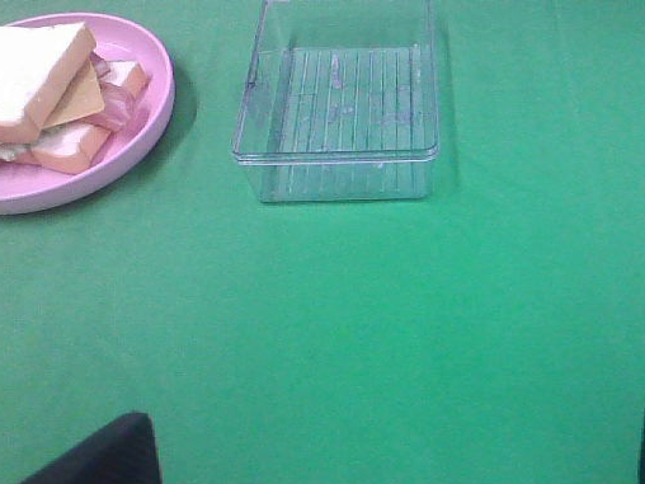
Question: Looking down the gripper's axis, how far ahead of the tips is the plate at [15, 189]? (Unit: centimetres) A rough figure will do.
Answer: 34 centimetres

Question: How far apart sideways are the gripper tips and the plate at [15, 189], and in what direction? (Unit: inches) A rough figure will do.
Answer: left: 10 inches

